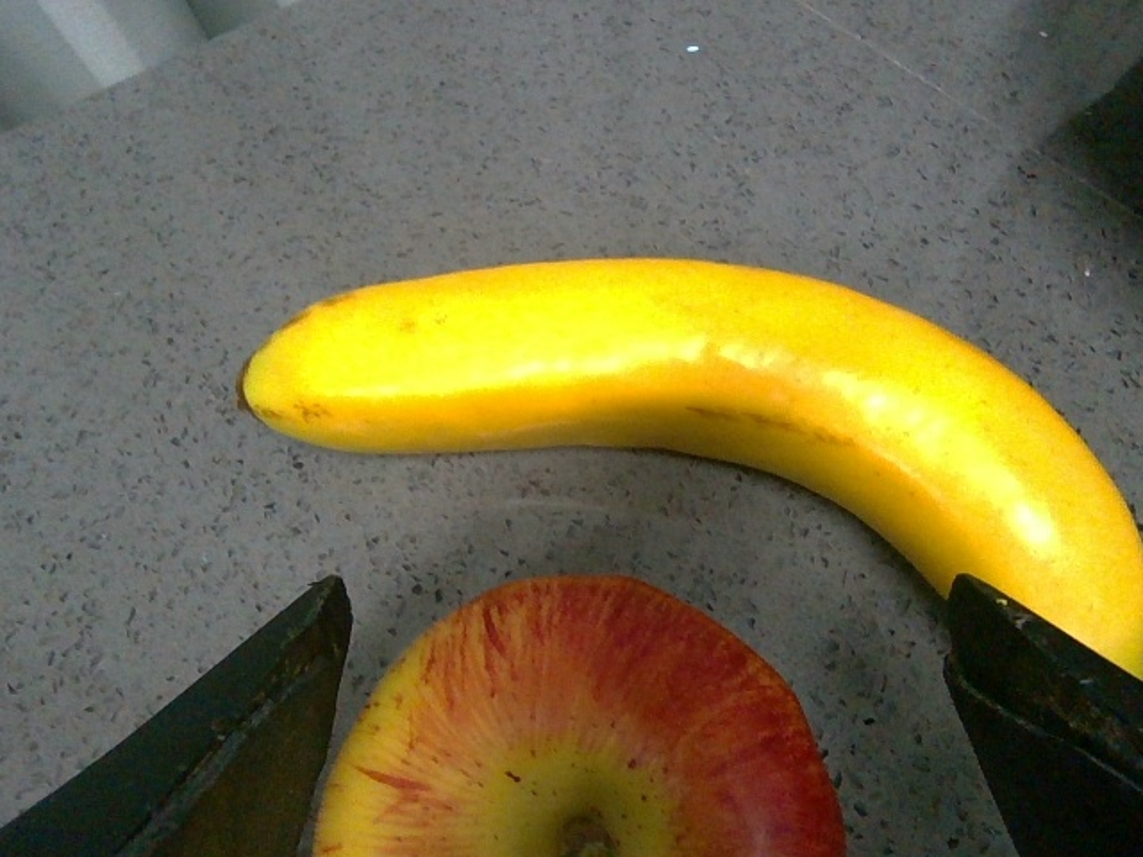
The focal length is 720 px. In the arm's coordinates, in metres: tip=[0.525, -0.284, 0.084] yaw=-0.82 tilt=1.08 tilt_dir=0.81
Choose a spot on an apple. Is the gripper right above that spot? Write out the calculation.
Apple: pixel (590, 734)
Going straight down, the gripper lands at: (632, 589)
Error right in the picture ≈ -0.006 m
Error up in the picture ≈ -0.021 m
Picture right, in the arm's axes = (cos(yaw), sin(yaw)) = (cos(-0.82), sin(-0.82)) = (0.682, -0.731)
Picture up, in the arm's axes = (-sin(yaw), cos(yaw)) = (0.731, 0.682)
Move = error right * picture right + error up * picture up = -0.006 * (0.682, -0.731) + (-0.021) * (0.731, 0.682) = (-0.019, -0.010) m
Target = tip + move = (0.525, -0.284) + (-0.019, -0.010) = (0.506, -0.294) m
Distance to move = sqrt((-0.019)^2 + (-0.010)^2) = 0.021 m
Lined up (within 0.02 m)? 0.021 >= 0.02, so no
